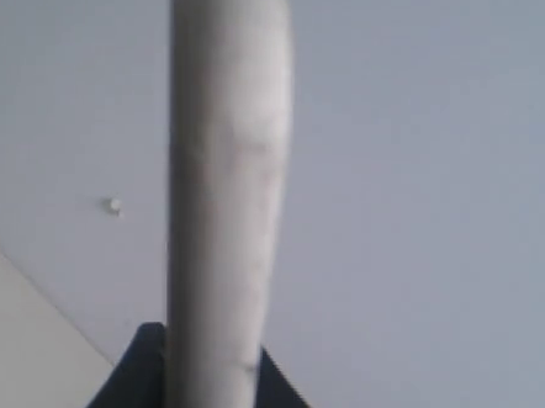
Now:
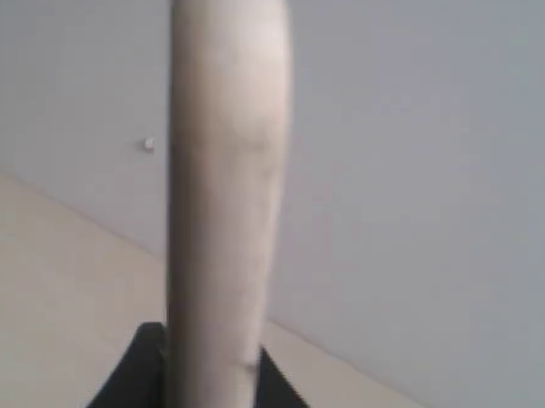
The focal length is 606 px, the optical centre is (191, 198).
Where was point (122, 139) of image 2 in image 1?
[81, 190]
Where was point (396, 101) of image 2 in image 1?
[385, 253]
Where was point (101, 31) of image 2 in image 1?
[99, 74]
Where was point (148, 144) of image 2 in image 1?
[114, 205]
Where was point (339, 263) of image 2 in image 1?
hidden
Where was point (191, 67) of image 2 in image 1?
moved
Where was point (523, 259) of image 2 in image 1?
out of view
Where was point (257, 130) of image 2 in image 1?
moved
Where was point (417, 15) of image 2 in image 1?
[431, 181]
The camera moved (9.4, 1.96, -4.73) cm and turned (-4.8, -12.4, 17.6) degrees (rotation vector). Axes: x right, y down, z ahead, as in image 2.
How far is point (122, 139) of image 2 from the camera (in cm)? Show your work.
In image 1: (81, 190)
Lens distortion: small
Corrected for the turn = (81, 190) rotated by (4.8, 12.4, -17.6) degrees = (206, 154)
Parallax in x = 206 - 122 = 84 px
Pixels from centre = 206 - 191 = 15 px
Depth = (focal length × move right - pixels from centre × move ahead) / parallax = (606 × 9.4 - 15 × (-4.73)) / 84 = (5696.4 - (-70.95)) / 84 = 5767.35 / 84 = 68.7 cm
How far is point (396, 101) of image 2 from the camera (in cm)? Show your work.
In image 1: (385, 253)
Lens distortion: small
Corrected for the turn = (385, 253) rotated by (4.8, 12.4, -17.6) degrees = (542, 117)
Parallax in x = 542 - 396 = 146 px
Pixels from centre = 542 - 191 = 351 px
Depth = (focal length × move right - pixels from centre × move ahead) / parallax = (606 × 9.4 - 351 × (-4.73)) / 146 = (5696.4 - (-1660.23)) / 146 = 7356.63 / 146 = 50.4 cm
